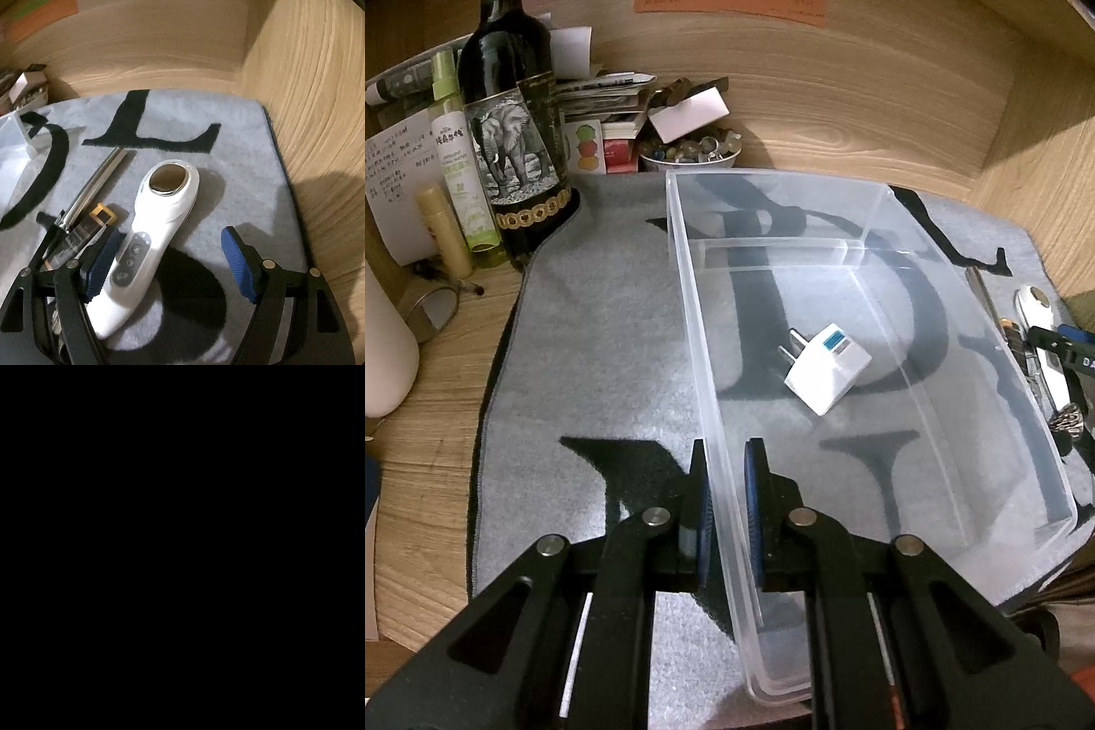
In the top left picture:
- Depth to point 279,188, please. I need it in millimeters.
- Around 157 millimeters.
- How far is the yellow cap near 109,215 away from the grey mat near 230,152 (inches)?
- I get 5.7 inches.
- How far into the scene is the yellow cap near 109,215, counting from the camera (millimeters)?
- I'd say 131 millimeters.
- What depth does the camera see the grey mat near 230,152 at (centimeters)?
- The camera is 19.3 centimeters from the grey mat near 230,152.
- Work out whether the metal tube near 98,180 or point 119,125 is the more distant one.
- Point 119,125 is the farther one.
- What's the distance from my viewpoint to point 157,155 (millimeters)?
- Point 157,155 sits about 189 millimeters away.
